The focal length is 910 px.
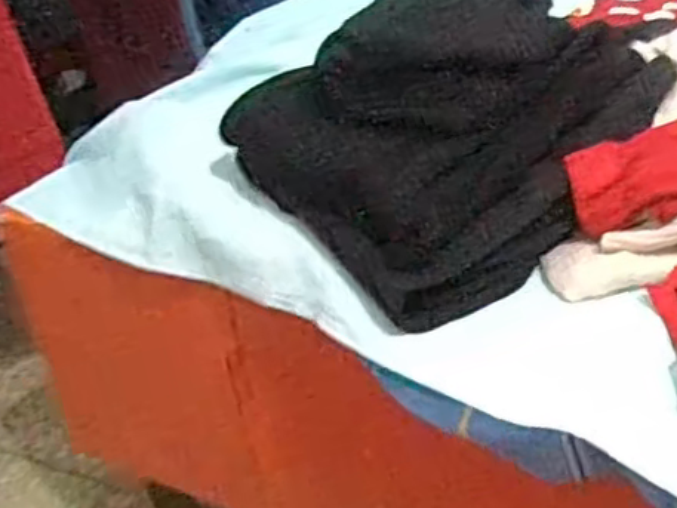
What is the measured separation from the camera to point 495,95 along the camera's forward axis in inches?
28.88

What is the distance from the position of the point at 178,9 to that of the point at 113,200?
0.670 m

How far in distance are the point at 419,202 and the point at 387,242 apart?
4.3 centimetres

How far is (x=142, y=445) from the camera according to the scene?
1.079 m

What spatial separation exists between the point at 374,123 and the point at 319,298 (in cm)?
14.1

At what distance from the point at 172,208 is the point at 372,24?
23.1cm

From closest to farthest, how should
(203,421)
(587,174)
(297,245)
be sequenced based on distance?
(587,174) → (297,245) → (203,421)

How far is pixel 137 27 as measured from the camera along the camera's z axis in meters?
1.425

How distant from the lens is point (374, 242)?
26.16 inches

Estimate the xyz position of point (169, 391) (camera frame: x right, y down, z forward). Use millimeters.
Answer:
(-181, 151, 1079)

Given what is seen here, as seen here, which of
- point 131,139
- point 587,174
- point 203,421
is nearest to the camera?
point 587,174

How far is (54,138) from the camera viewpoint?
127.2 cm

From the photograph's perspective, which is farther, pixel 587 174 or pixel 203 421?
pixel 203 421

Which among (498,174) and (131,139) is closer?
(498,174)

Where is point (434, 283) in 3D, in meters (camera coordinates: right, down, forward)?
(0.072, 0.020, 0.659)

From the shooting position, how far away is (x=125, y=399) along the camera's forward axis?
107.7 centimetres

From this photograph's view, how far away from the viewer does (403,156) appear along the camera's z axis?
0.694 m

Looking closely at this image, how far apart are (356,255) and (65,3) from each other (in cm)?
84.0

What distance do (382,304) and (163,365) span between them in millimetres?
487

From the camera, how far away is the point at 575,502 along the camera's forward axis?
40.88 inches

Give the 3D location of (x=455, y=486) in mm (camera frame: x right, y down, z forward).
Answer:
(139, 263, 1055)

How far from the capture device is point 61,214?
923 millimetres
